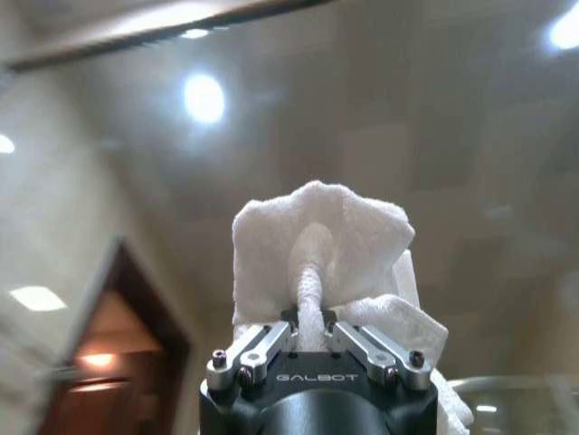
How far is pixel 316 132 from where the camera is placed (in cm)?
115.7

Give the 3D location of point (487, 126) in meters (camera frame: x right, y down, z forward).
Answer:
(0.745, -0.270, 1.116)

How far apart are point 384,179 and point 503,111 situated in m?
0.46

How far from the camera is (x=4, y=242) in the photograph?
2.789 feet

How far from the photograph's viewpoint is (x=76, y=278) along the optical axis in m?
1.05

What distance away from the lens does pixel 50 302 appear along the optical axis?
3.151 feet

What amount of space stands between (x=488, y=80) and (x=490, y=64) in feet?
0.14

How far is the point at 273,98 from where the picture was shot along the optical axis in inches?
42.94

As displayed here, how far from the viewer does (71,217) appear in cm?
105.0

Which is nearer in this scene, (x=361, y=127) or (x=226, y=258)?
(x=361, y=127)

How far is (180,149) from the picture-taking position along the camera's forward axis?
48.27 inches

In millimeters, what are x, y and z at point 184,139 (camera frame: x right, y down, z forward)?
(-446, -250, 1197)

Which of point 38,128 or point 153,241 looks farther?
point 153,241

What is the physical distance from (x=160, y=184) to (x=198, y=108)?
1.210ft

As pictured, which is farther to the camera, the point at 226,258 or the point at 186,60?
the point at 226,258

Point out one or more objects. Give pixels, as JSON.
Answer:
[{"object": "towel", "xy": [330, 249]}]

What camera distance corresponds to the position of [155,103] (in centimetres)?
111.9

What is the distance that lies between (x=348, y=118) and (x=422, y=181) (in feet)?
1.35
